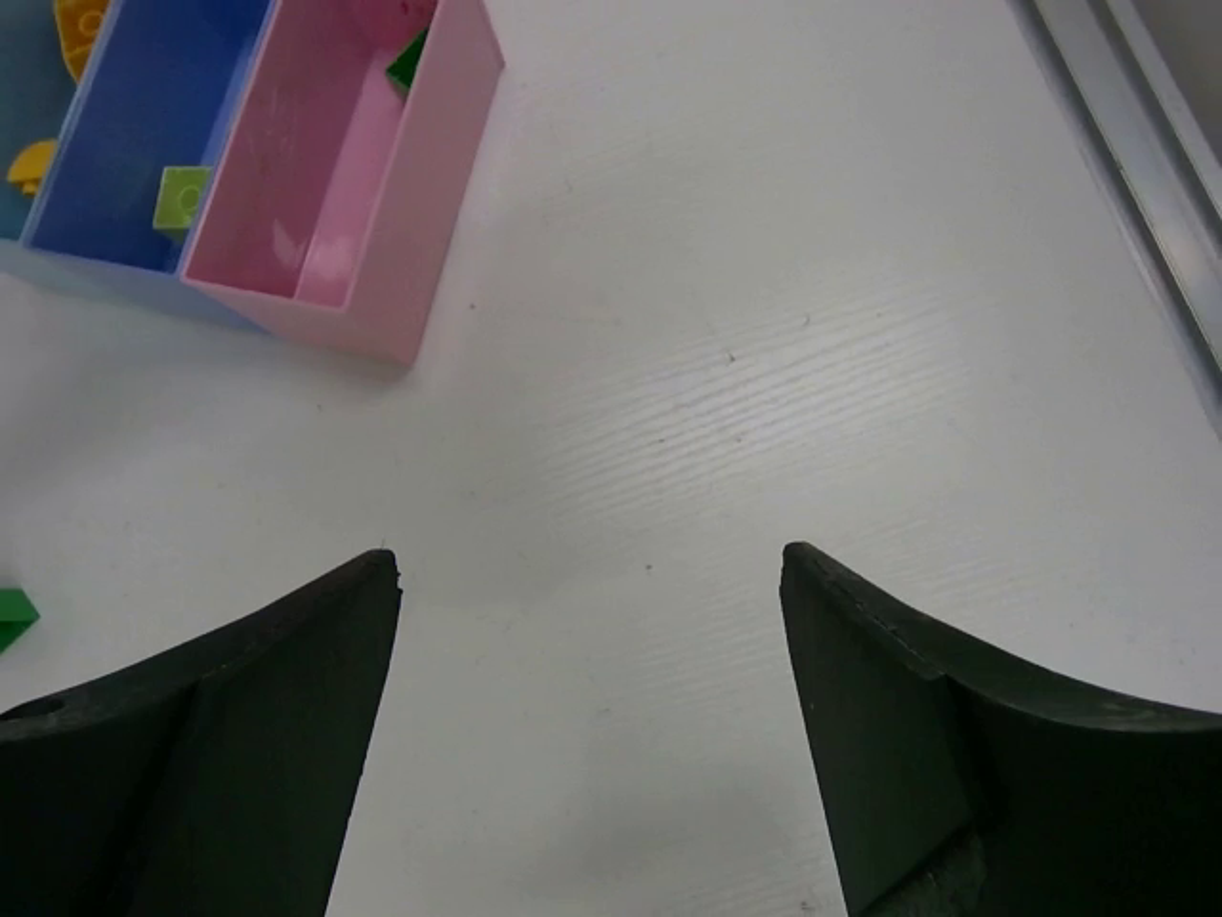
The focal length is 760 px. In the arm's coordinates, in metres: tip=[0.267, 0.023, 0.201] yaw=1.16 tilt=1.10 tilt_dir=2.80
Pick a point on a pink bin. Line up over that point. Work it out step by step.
Pink bin: pixel (325, 228)
Where the gripper would land: (664, 599)
Gap right in the image ~ -0.161 m
Gap up in the image ~ 0.183 m
Image right, in the arm's axes = (cos(yaw), sin(yaw)) = (cos(1.16), sin(1.16)) = (0.399, 0.917)
Image up, in the arm's axes = (-sin(yaw), cos(yaw)) = (-0.917, 0.399)
Move = gap right * image right + gap up * image up = -0.161 * (0.399, 0.917) + 0.183 * (-0.917, 0.399) = (-0.232, -0.075) m
Goal = tip + move = (0.267, 0.023) + (-0.232, -0.075) = (0.035, -0.052) m
Distance to move = sqrt((-0.232)**2 + (-0.075)**2) = 0.244 m
Lined up already (within 0.02 m)? 0.244 >= 0.02, so no
